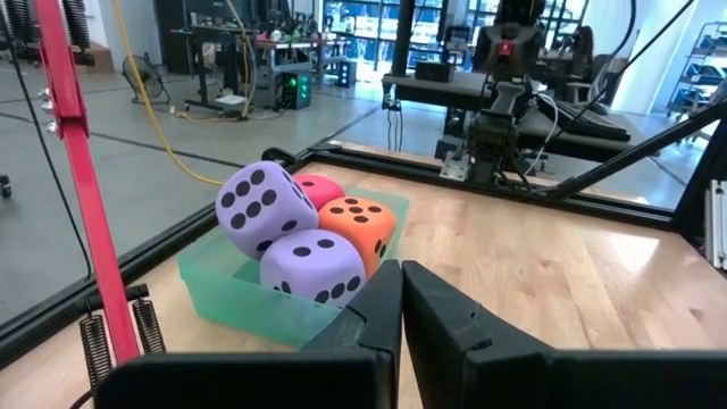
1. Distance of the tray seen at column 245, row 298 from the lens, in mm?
around 336 millimetres
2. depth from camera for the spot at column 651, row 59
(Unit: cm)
around 448.8 centimetres
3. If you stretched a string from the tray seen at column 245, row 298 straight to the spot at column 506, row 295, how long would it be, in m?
around 0.311 metres
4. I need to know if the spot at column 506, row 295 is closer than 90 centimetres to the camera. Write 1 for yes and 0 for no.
1
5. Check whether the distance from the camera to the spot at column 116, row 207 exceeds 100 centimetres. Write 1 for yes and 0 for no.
1
